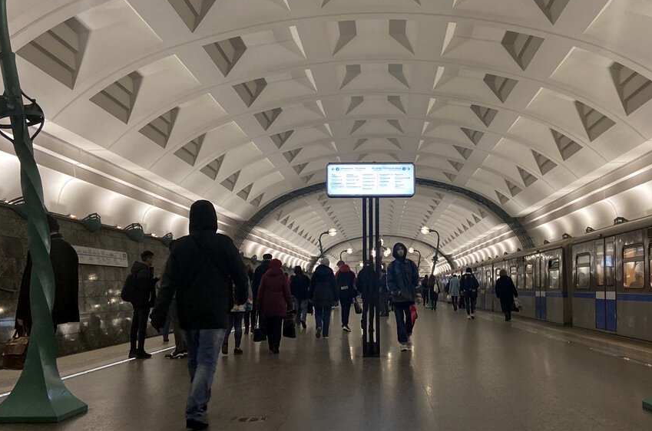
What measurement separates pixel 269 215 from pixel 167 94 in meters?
18.4

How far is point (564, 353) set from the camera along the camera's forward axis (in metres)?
11.5

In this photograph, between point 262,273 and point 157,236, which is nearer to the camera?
point 262,273

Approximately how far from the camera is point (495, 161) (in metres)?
26.9

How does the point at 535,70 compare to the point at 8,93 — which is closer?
the point at 8,93

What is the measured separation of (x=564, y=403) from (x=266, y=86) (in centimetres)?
1392

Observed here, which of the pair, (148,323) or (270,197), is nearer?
(148,323)

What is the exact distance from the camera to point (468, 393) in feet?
23.4

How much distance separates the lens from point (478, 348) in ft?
40.3

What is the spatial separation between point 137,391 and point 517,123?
16.7 m

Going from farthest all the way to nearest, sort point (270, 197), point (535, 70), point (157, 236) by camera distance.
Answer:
1. point (270, 197)
2. point (157, 236)
3. point (535, 70)

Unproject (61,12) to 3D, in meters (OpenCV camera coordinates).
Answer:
(-4.08, -3.13, 10.61)

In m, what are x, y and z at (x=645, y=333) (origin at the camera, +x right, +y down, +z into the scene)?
(6.63, 2.46, 14.32)

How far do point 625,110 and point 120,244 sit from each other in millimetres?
12838

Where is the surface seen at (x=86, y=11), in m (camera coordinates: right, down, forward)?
(-4.40, -3.75, 12.63)

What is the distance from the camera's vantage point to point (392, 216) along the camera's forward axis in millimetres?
53517

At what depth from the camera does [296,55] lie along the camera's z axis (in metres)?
16.1

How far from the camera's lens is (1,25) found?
6.03 m

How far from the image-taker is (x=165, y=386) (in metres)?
8.06

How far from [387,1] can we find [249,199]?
719 inches

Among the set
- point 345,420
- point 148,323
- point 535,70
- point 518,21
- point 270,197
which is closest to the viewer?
point 345,420

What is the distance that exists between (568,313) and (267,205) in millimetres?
16204

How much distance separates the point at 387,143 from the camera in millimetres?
26840
